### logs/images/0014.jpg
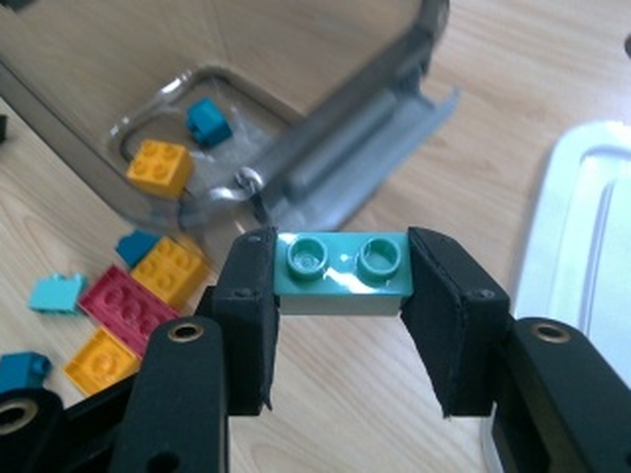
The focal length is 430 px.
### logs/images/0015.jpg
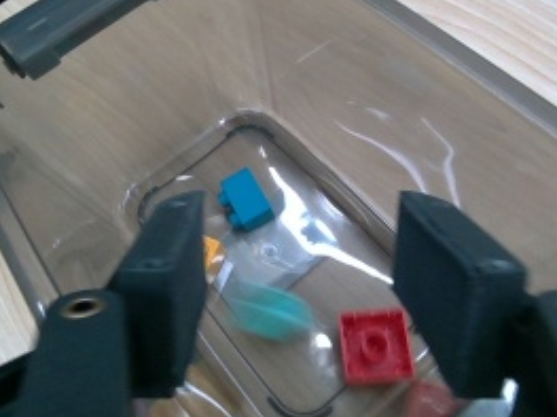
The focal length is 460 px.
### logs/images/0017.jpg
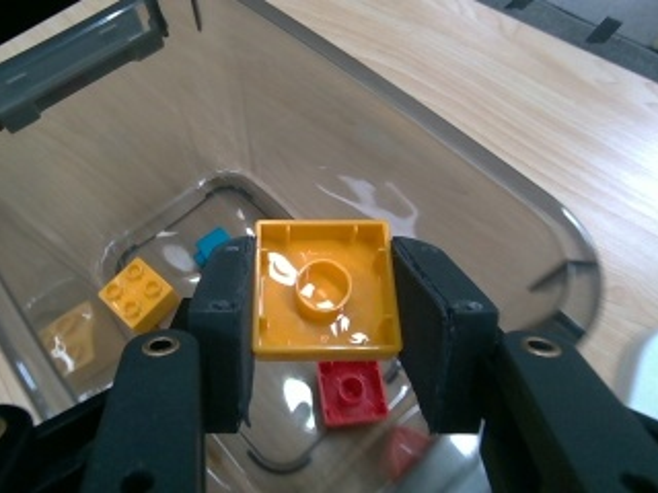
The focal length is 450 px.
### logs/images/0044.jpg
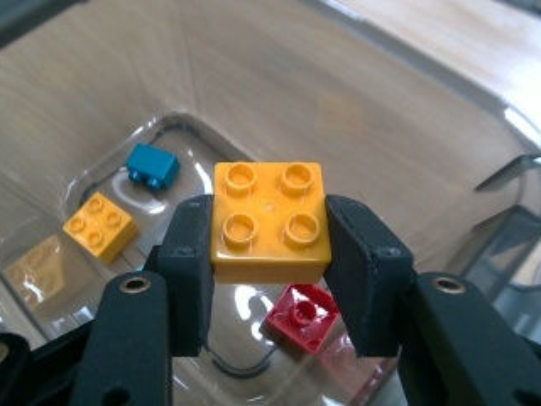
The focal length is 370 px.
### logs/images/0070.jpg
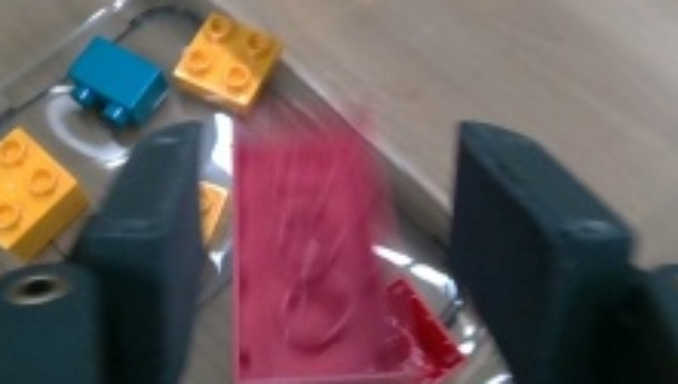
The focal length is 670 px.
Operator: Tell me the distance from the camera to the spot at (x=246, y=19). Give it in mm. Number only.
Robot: 271
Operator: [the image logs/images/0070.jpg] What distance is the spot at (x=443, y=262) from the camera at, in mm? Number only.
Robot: 241
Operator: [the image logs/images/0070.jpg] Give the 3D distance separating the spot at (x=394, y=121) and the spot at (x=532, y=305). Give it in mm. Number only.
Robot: 185
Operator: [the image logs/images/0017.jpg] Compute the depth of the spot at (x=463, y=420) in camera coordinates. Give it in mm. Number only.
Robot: 76
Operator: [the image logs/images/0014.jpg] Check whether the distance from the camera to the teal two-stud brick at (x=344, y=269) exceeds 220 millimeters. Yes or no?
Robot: no
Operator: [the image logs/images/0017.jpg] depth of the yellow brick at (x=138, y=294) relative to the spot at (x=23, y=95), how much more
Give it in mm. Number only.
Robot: 49
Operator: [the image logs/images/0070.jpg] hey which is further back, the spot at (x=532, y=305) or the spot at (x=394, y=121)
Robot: spot at (x=394, y=121)
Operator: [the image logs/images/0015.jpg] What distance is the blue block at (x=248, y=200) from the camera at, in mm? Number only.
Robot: 269
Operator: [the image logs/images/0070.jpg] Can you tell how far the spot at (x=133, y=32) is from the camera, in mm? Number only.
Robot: 267
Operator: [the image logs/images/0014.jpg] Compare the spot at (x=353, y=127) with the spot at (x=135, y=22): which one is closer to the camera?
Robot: spot at (x=353, y=127)
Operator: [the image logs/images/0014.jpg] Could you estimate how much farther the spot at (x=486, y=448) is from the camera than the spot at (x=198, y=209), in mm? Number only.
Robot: 71
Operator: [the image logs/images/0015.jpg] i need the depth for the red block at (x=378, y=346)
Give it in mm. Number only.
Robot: 227
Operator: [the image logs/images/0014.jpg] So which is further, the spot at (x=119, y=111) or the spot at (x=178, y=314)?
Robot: spot at (x=119, y=111)
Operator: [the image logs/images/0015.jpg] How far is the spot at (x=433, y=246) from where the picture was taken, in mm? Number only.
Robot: 85
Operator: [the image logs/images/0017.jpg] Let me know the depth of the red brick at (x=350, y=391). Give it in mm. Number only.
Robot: 229
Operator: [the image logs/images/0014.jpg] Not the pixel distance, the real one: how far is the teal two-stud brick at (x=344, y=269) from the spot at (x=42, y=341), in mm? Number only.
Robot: 246
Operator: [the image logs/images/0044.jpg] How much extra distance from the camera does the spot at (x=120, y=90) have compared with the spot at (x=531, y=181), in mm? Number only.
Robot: 129
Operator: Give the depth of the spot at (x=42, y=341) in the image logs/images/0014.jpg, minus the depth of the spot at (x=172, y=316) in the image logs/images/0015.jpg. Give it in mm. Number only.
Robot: 184
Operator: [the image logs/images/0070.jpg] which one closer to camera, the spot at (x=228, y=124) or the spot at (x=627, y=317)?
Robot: spot at (x=627, y=317)
